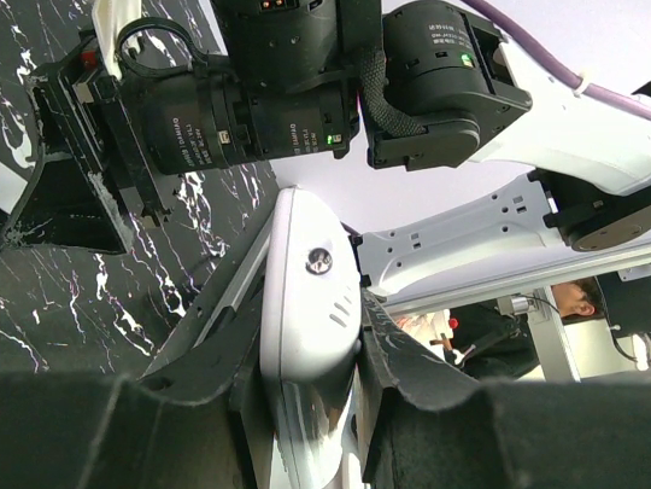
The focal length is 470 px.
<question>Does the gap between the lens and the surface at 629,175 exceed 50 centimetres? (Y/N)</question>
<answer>N</answer>
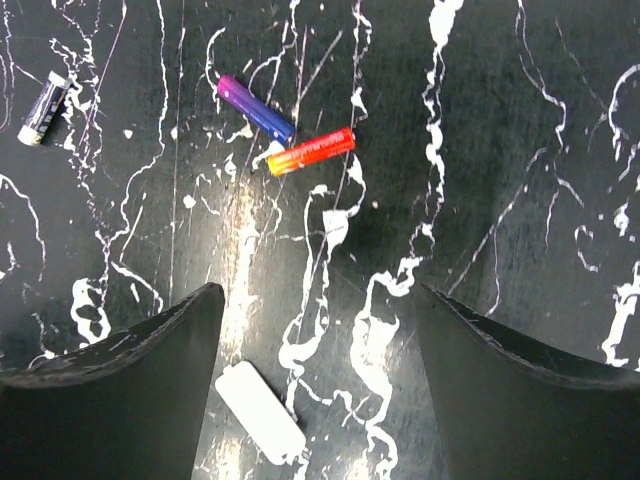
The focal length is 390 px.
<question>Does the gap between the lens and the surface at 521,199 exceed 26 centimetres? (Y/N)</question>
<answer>N</answer>
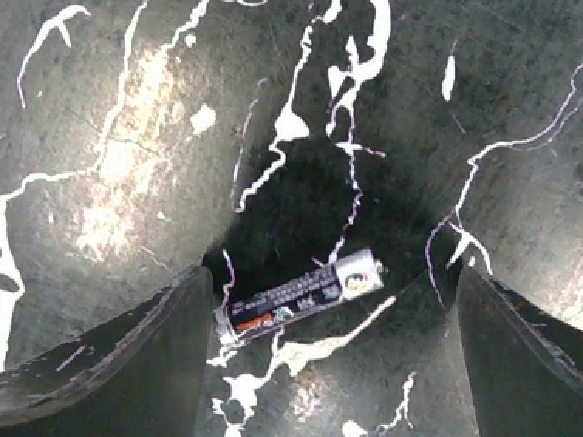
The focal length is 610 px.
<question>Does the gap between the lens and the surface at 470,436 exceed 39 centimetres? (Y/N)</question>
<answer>N</answer>
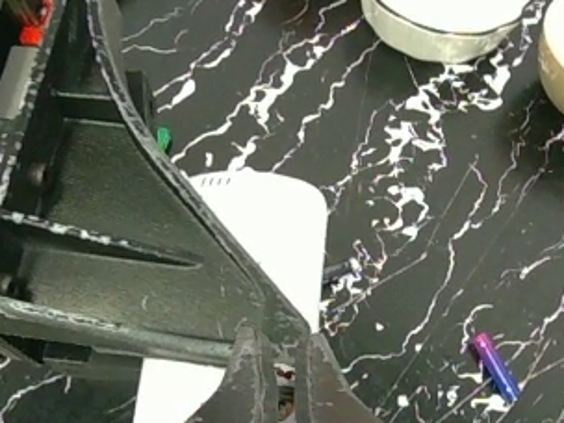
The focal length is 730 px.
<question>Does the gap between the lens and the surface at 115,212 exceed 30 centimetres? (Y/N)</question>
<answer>N</answer>
